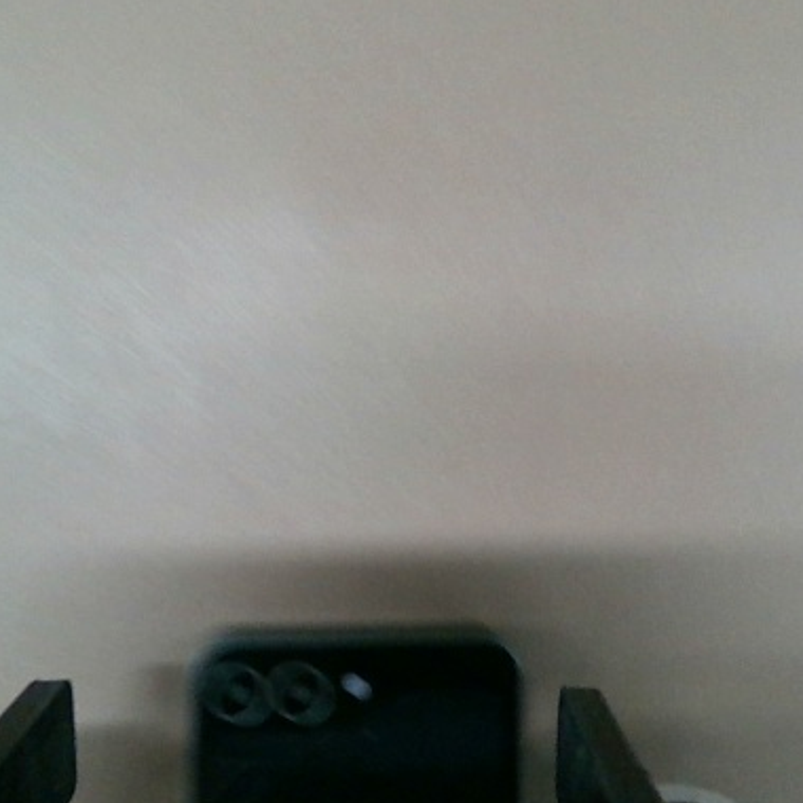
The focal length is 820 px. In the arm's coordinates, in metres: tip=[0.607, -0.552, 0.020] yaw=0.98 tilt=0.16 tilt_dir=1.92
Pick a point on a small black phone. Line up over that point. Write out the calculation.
Small black phone: pixel (356, 753)
Going straight down, the gripper lands at: (316, 683)
Offset right in the image ≈ 0.008 m
Offset up in the image ≈ -0.015 m
Image right, in the arm's axes = (cos(yaw), sin(yaw)) = (cos(0.98), sin(0.98)) = (0.557, 0.830)
Image up, in the arm's axes = (-sin(yaw), cos(yaw)) = (-0.830, 0.557)
Move = offset right · image right + offset up · image up = 0.008 · (0.557, 0.830) + (-0.015) · (-0.830, 0.557) = (0.017, -0.002) m
Goal = tip + move = (0.607, -0.552) + (0.017, -0.002) = (0.624, -0.554) m
Length of the move = √(0.017² + (-0.002)²) = 0.017 m
Lined up before the move (within 0.02 m)? 0.017 < 0.02, so yes
